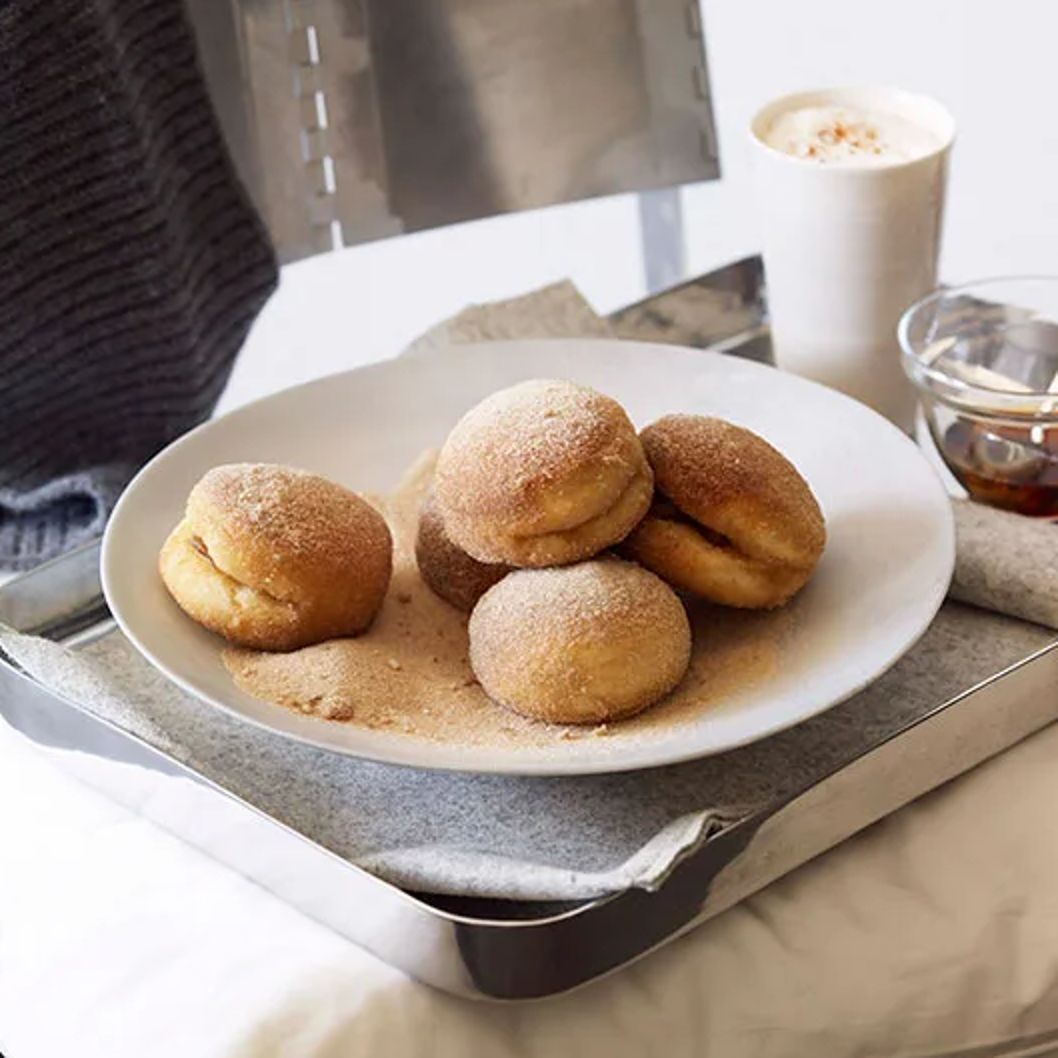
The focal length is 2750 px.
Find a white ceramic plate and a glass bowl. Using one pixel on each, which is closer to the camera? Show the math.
White ceramic plate: pixel (649, 383), depth: about 97.2 cm
Glass bowl: pixel (1013, 379), depth: about 107.8 cm
Depths: 97.2 < 107.8
Closer to the camera: white ceramic plate
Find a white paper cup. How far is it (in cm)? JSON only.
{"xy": [851, 247], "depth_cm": 105.7}
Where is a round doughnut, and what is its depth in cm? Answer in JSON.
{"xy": [277, 557], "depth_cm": 84.7}
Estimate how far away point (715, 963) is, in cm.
82.3
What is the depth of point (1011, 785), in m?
0.876
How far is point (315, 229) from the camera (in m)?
1.215
